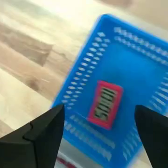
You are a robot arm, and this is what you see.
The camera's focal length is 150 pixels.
Seen from the camera, the blue tray at (141,84) lies at a depth of 210 mm.
The distance between the lens and the spot at (5,123) is 288 mm.
Ranking the spot at (19,88) and the spot at (54,110) by depth, the farther comes out as the spot at (19,88).
The straight-line distance between the blue tray at (141,84) and the spot at (118,161) is 105 mm.
The distance between the lens and the spot at (93,12) is 232 mm.
Between the spot at (151,97) and the spot at (46,121), the more distant from the lens is the spot at (151,97).
Seen from the camera, the spot at (118,161) lies at a depth of 180 mm.
